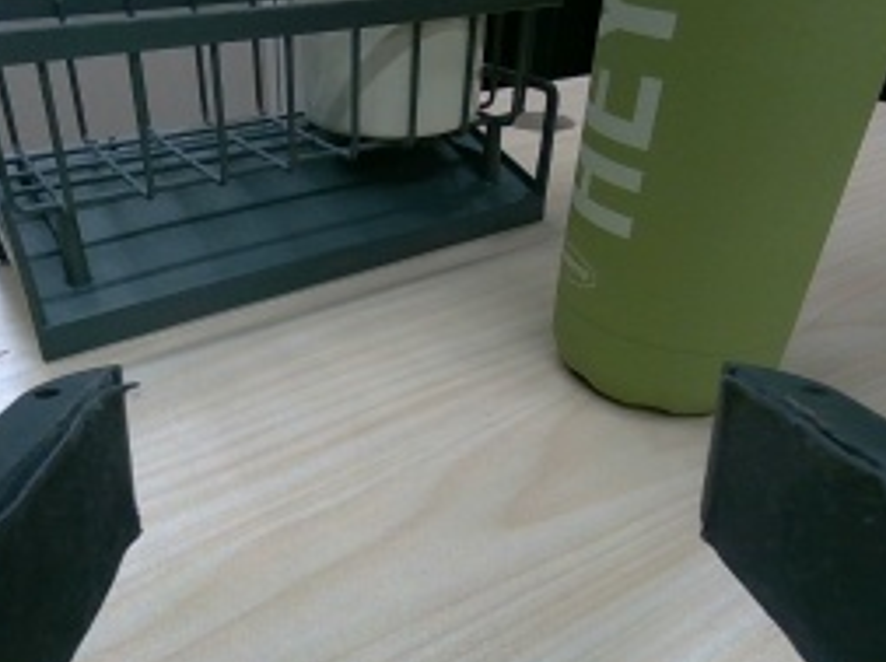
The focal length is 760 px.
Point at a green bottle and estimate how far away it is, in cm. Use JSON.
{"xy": [754, 15], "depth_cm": 16.5}
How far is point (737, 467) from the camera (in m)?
0.093
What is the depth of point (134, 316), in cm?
26.8
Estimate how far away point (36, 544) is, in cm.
7.4
